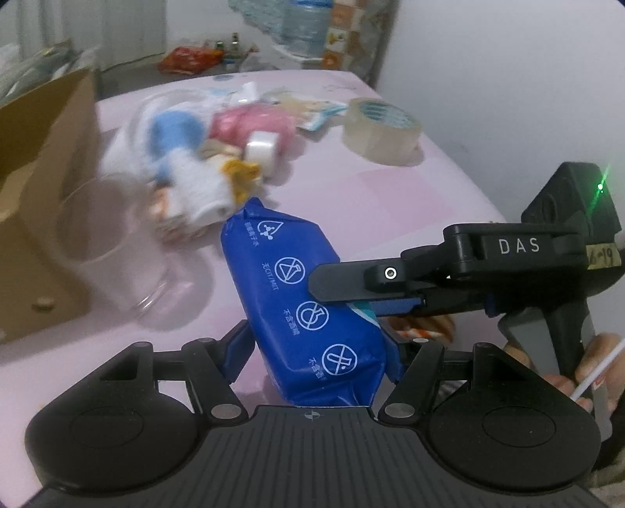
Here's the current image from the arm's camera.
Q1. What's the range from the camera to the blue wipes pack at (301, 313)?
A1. 11.7 centimetres

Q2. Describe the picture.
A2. A gripper holds a blue packet over a pale pink table with a cardboard box, a clear cup, a roll of tape and a pile of small items, while a hand holds a black device marked DAS at the right.

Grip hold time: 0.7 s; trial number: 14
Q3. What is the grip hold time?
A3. The grip hold time is 0.7 s.

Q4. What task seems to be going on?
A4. Picking up or moving a blue packet

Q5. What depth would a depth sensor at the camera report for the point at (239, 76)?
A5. 46.1 centimetres

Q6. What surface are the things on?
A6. A pale pink tabletop

